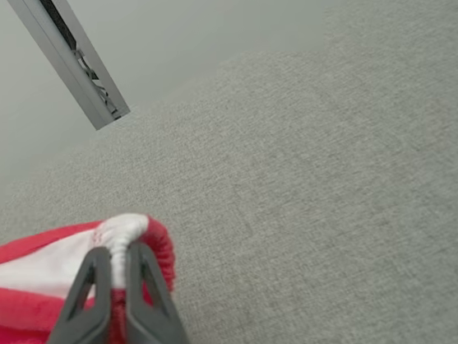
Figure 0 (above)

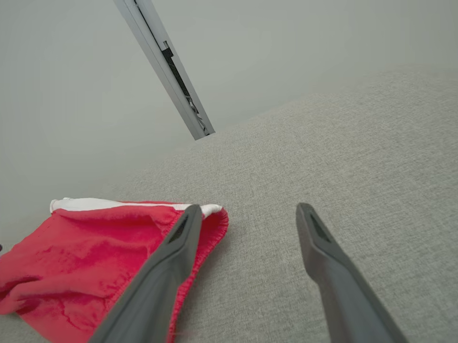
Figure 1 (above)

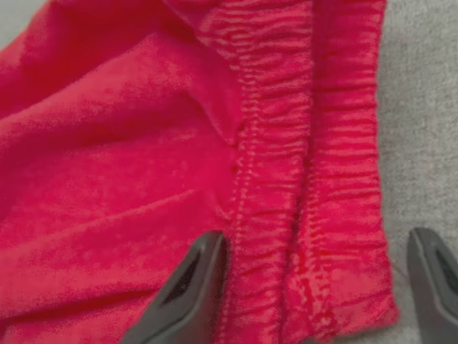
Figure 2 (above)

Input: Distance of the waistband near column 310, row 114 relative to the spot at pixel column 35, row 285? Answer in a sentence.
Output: The estimated distance from the waistband near column 310, row 114 to the spot at pixel column 35, row 285 is 0.081 metres.
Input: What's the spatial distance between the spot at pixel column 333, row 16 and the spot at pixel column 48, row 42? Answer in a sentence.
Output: The Euclidean distance from the spot at pixel column 333, row 16 to the spot at pixel column 48, row 42 measures 0.080 metres.
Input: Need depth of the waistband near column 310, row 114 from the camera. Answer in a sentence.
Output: The range from the camera to the waistband near column 310, row 114 is 0.108 metres.
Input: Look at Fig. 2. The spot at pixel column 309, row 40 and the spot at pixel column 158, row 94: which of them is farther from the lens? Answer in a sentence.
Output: Comparing the spot at pixel column 309, row 40 with the spot at pixel column 158, row 94, the object at greater depth is the spot at pixel column 158, row 94.
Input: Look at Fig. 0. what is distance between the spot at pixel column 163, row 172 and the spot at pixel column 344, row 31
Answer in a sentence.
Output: A straight line from the spot at pixel column 163, row 172 to the spot at pixel column 344, row 31 would be 0.157 metres long.
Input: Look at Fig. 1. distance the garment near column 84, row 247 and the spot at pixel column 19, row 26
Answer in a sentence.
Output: The real-world distance between the garment near column 84, row 247 and the spot at pixel column 19, row 26 is approximately 0.604 metres.
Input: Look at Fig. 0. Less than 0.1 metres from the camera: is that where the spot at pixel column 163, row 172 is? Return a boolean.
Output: False
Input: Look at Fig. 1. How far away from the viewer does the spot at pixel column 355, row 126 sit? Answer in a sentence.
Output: From the lens, the spot at pixel column 355, row 126 is about 0.249 metres away.
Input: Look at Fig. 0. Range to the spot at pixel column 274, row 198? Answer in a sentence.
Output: The z-distance from the camera to the spot at pixel column 274, row 198 is 0.198 metres.
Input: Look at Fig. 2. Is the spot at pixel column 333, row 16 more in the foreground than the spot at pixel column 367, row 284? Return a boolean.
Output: False
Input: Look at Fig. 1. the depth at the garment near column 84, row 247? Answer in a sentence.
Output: The range from the camera to the garment near column 84, row 247 is 0.218 metres.
